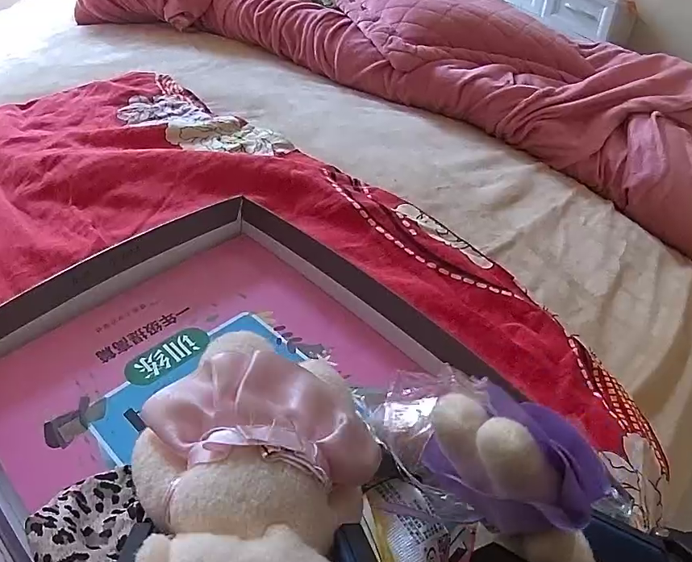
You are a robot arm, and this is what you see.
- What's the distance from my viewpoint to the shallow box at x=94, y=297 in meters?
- ~0.260 m
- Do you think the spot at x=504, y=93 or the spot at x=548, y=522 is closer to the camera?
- The spot at x=548, y=522
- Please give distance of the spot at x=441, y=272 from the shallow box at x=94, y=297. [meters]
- ~0.224 m
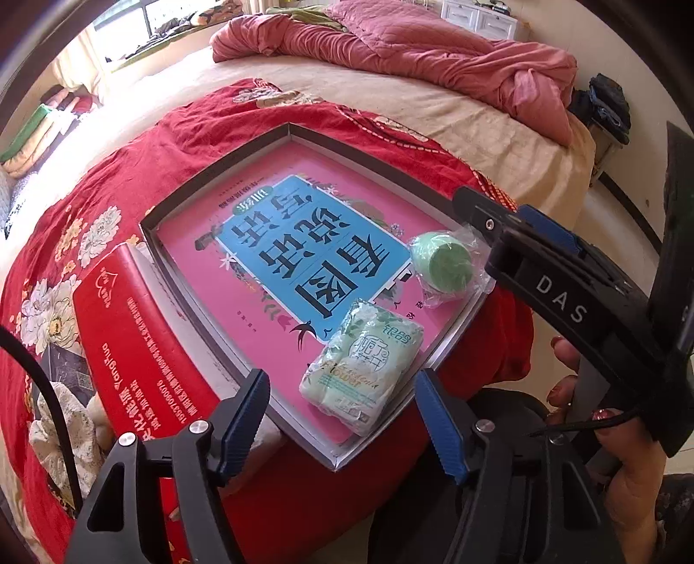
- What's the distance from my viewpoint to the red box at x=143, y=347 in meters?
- ~0.111 m
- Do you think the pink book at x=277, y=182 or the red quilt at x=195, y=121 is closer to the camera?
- The pink book
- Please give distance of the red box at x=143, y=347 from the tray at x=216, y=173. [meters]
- ~0.231 m
